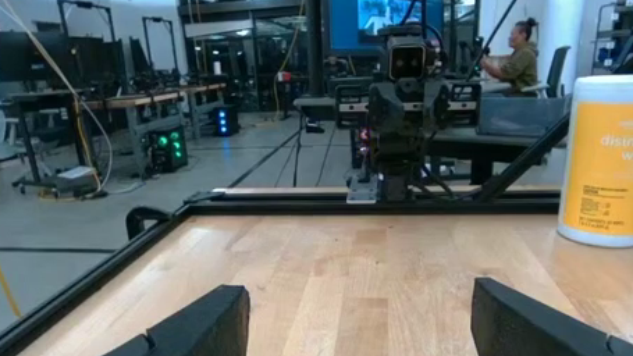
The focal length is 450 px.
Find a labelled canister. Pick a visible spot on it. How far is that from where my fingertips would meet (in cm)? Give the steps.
Where the fingertips would meet: pixel (358, 293), depth ~ 11.0 cm
Labelled canister: pixel (621, 118), depth ~ 53.1 cm
Forward = object depth - fingertip depth = 53.1 - 11.0 = 42.1 cm
Right of the fingertips ~ 35.2 cm
Down from the fingertips ~ -13.3 cm
Straight-line distance = sqrt(forward**2 + right**2 + down**2) = sqrt(42.1**2 + 35.2**2 + (-13.3)**2) = 56.5 cm
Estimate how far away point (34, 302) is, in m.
2.295
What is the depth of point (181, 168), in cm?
481.9
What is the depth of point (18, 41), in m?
3.950
